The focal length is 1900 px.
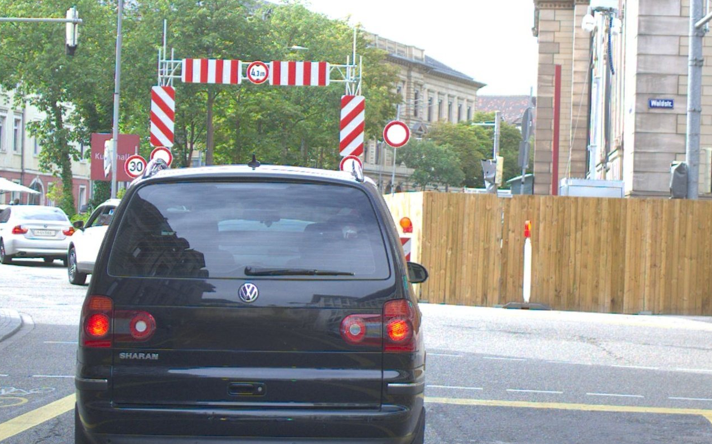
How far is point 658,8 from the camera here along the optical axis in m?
38.2

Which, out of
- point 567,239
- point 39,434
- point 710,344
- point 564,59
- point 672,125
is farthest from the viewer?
point 564,59

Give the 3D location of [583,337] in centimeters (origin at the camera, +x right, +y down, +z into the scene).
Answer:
(304, 153, 2558)

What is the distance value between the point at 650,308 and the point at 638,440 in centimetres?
2011

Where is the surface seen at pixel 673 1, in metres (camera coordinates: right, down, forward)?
(6.32, -4.36, 38.16)

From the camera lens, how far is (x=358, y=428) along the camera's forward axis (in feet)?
28.9

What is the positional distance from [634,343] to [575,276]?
8.45 meters

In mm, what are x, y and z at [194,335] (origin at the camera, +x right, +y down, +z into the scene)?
(-750, 523, 8803)

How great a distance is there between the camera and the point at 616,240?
33172 millimetres

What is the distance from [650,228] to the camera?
3307 centimetres

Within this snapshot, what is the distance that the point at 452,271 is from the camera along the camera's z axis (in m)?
34.2

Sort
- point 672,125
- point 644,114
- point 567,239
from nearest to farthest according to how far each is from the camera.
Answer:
1. point 567,239
2. point 672,125
3. point 644,114

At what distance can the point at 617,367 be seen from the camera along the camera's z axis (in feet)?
67.1

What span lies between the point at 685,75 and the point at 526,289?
7.14 m

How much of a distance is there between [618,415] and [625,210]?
18.5 meters

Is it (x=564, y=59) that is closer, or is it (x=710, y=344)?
(x=710, y=344)

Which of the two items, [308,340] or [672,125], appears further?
[672,125]

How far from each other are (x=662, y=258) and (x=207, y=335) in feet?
81.9

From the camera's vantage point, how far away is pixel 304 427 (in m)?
8.81

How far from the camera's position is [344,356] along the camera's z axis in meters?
8.70

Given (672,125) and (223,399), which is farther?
(672,125)

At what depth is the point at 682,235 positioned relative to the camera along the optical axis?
33.0 meters

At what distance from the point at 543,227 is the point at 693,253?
8.54 feet
